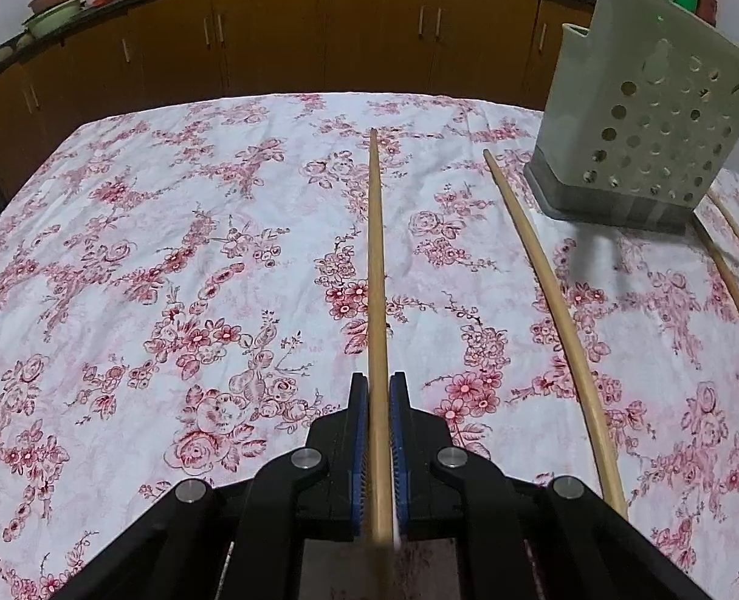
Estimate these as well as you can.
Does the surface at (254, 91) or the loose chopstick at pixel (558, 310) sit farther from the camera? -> The surface at (254, 91) is further away.
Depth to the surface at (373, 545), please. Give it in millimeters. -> Roughly 99 millimetres from the viewpoint.
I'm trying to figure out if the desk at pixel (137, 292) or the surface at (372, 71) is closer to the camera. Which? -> I'd say the desk at pixel (137, 292).
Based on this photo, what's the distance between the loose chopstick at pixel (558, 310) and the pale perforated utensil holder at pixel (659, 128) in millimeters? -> That's roughly 121 millimetres.
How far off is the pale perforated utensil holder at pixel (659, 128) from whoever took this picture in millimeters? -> Estimated at 141 millimetres.
